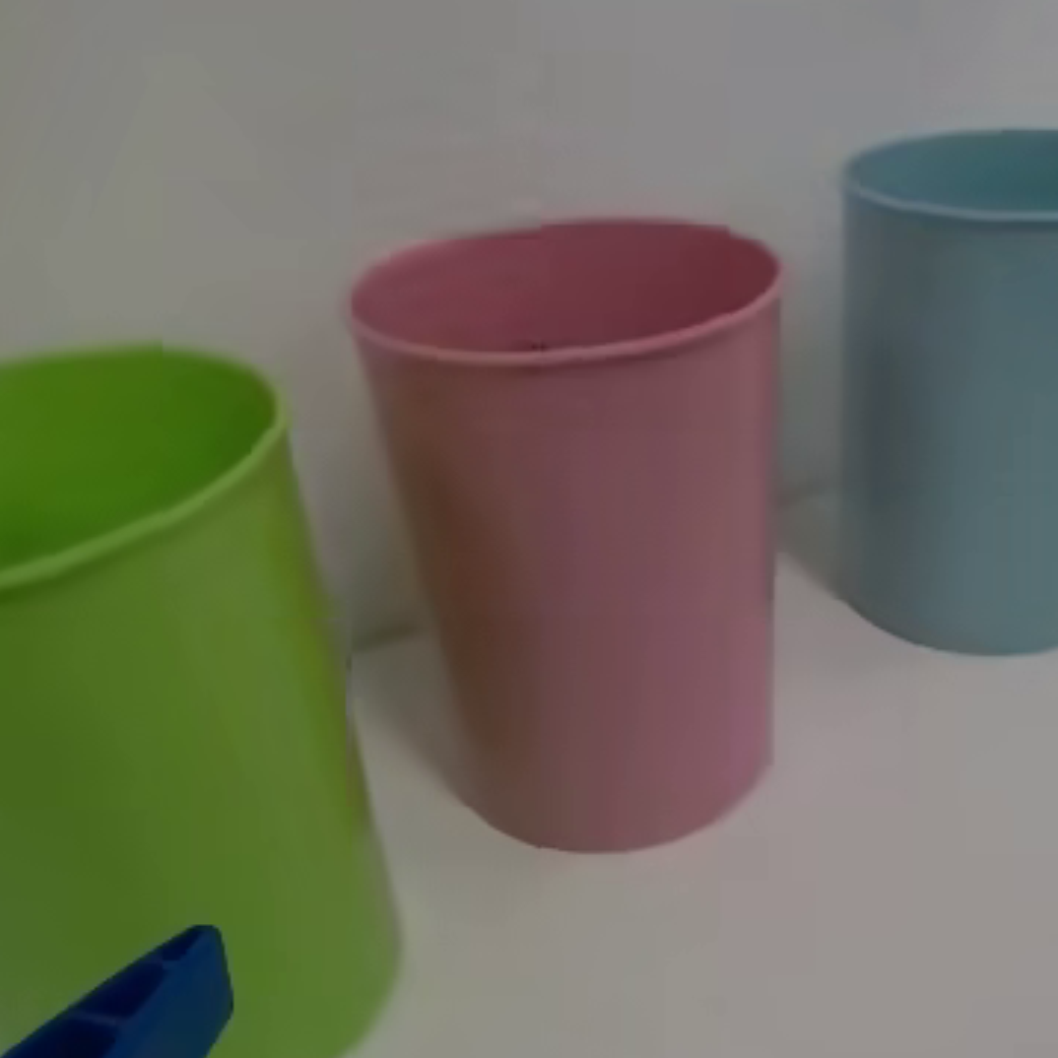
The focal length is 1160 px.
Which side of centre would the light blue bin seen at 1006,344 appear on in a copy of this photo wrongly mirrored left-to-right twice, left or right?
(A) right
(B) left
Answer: (A)
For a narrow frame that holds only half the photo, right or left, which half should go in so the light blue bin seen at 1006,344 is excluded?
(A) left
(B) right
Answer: (A)
